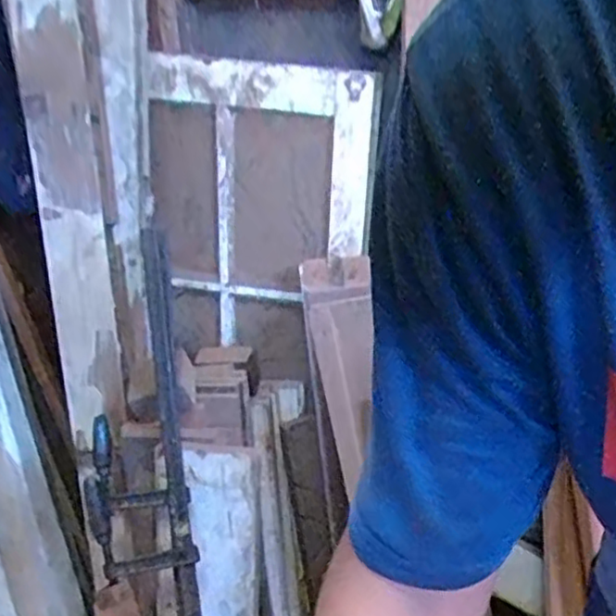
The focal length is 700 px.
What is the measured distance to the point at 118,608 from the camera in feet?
4.020

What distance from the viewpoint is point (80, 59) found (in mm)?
1309

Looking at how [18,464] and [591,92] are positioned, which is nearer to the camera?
[591,92]

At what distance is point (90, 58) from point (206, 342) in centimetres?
57.4

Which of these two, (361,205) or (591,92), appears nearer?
(591,92)

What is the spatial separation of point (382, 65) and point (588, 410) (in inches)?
47.04

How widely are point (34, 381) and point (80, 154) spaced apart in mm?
529

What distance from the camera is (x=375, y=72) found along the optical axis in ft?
4.508

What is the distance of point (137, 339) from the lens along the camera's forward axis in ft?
4.556

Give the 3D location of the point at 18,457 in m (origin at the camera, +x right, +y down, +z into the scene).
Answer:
(-0.570, 0.303, 1.447)

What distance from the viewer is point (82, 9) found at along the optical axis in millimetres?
1294

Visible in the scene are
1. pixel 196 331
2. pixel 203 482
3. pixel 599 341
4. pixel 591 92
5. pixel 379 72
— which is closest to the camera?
pixel 591 92

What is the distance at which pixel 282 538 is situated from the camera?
158.5 cm

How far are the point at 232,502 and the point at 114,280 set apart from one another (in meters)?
0.462

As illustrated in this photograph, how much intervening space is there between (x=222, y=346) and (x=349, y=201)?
0.414 m

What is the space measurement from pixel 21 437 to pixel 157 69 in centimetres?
75.9

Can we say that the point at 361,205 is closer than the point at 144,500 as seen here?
No

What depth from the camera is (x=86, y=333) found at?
1.320 m

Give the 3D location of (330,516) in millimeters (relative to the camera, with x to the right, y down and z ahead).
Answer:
(52, 489, 1604)

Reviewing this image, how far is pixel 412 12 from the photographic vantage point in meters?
1.253

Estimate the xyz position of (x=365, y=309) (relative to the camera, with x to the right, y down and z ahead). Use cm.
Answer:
(10.9, 0.6, 131.2)

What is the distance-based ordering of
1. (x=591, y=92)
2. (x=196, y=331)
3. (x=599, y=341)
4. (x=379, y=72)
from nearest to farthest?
(x=591, y=92) < (x=599, y=341) < (x=379, y=72) < (x=196, y=331)

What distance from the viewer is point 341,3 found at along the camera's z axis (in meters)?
1.369
